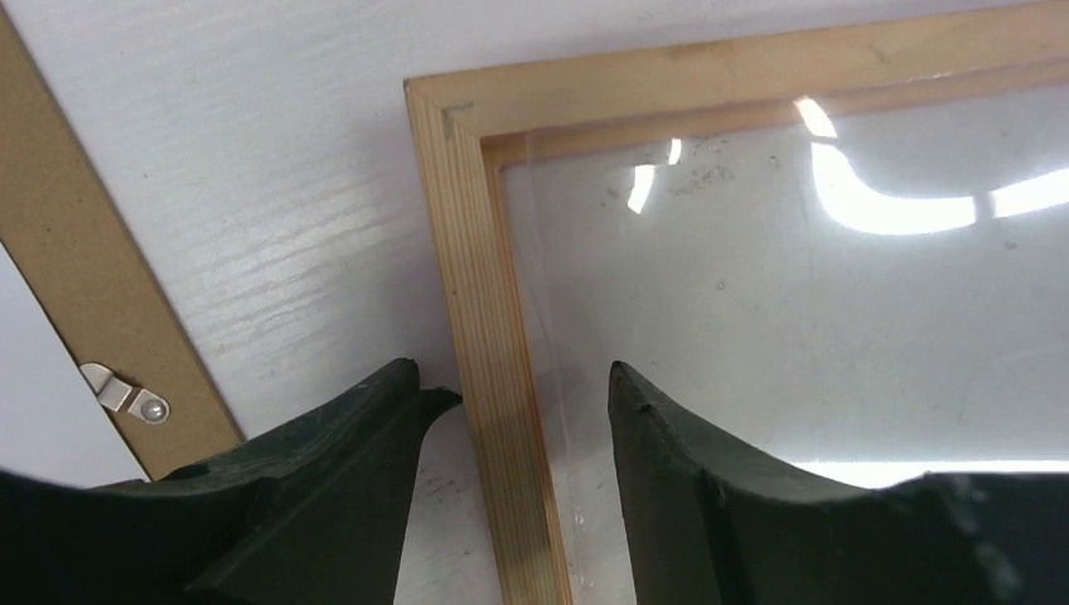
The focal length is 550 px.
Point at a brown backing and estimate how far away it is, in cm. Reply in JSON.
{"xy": [64, 236], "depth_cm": 12.8}
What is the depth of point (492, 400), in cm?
14.1
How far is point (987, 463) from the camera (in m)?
0.189
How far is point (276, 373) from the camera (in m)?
0.143
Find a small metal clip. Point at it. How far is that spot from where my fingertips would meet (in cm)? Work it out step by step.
Where the fingertips would meet: pixel (512, 371), depth ≈ 14.9 cm
Small metal clip: pixel (120, 396), depth ≈ 13.5 cm
Forward = object depth − fingertip depth = 13.5 − 14.9 = -1.4 cm
Right of the fingertips ≈ -9.8 cm
Down from the fingertips ≈ 0.5 cm
Straight-line distance = √(forward² + right² + down²) = √((-1.4)² + (-9.8)² + 0.5²) = 9.9 cm
